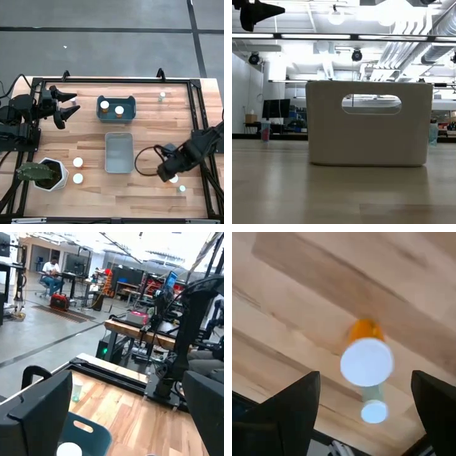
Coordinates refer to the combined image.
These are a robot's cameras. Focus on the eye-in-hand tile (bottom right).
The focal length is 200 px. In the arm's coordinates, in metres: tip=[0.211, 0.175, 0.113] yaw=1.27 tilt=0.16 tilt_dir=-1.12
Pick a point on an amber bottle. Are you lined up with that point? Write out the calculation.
Amber bottle: pixel (366, 359)
Going straight down, the gripper lands at: (373, 309)
Offset right in the image ~ -0.004 m
Offset up in the image ~ -0.024 m
Image right, in the arm's axes = (cos(yaw), sin(yaw)) = (cos(1.27), sin(1.27)) = (0.296, 0.955)
Image up, in the arm's axes = (-sin(yaw), cos(yaw)) = (-0.955, 0.296)
Move = offset right * image right + offset up * image up = -0.004 * (0.296, 0.955) + (-0.024) * (-0.955, 0.296) = (0.022, -0.011) m
Goal = tip + move = (0.211, 0.175) + (0.022, -0.011) = (0.233, 0.164) m
Distance to move = sqrt(0.022**2 + (-0.011)**2) = 0.025 m
Lined up (within 0.02 m)? 0.025 >= 0.02, so no
